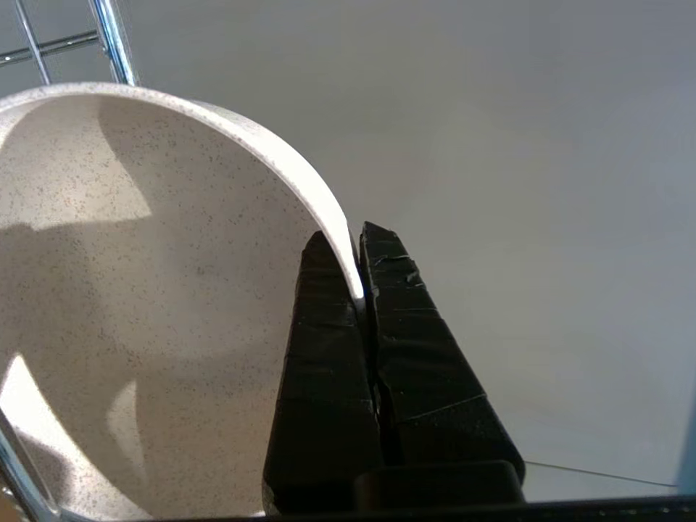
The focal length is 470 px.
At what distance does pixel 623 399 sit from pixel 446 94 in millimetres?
186

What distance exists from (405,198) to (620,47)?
10.4 centimetres

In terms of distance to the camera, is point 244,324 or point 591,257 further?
point 591,257

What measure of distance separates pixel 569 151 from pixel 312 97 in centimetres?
11.8

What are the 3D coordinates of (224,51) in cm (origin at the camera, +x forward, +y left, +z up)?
(22.9, 6.1, 10.3)

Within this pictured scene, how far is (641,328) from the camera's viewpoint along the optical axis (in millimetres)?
237

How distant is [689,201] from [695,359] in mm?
85

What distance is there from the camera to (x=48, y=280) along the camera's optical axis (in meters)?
0.15

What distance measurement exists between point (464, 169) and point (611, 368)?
0.433ft

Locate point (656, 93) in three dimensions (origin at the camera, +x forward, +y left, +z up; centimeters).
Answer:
(19.0, -11.9, 6.5)

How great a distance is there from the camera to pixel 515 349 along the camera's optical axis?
0.861ft

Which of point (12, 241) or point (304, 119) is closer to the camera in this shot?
point (12, 241)

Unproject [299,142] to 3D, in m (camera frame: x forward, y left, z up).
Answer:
(0.241, 0.025, 0.061)

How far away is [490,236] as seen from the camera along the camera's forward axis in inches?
9.29

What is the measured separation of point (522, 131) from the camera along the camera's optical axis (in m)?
0.21

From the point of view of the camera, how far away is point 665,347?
0.24m

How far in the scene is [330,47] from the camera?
21.4 cm

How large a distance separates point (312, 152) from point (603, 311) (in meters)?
0.16

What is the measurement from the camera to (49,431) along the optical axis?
0.499 feet

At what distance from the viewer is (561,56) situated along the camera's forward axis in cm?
19.2
